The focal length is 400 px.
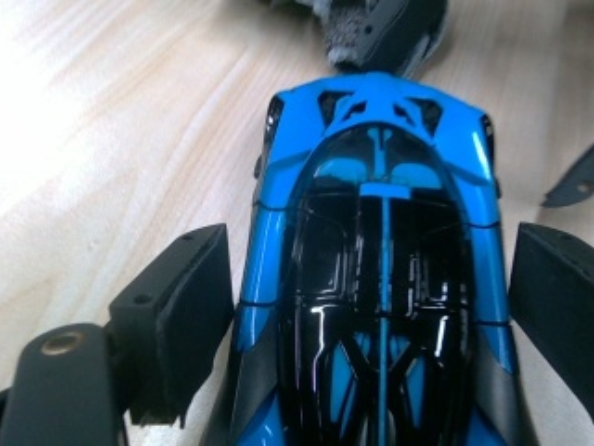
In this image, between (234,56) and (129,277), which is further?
(234,56)

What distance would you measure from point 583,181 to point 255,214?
91mm

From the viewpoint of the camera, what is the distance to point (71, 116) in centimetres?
15.3

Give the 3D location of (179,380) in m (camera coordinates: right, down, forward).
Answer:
(-0.020, 0.027, 0.071)

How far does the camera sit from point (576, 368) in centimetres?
6.6

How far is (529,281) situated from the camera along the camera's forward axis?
0.078m

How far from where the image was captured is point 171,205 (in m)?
0.133

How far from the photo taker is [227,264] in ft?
0.304

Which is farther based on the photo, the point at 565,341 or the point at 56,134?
the point at 56,134

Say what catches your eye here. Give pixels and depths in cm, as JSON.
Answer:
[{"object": "blue toy car", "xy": [379, 270], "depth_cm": 7.7}]

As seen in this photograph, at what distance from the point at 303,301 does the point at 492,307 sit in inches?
1.51

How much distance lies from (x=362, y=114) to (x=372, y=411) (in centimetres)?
6.9

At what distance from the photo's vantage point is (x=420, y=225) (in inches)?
3.23

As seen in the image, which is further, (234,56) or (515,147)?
(234,56)

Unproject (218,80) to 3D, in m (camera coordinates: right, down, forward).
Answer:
(-0.030, -0.055, 0.160)

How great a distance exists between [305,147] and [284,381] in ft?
0.174

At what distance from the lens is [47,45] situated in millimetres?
172

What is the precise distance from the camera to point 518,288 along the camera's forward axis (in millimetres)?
83
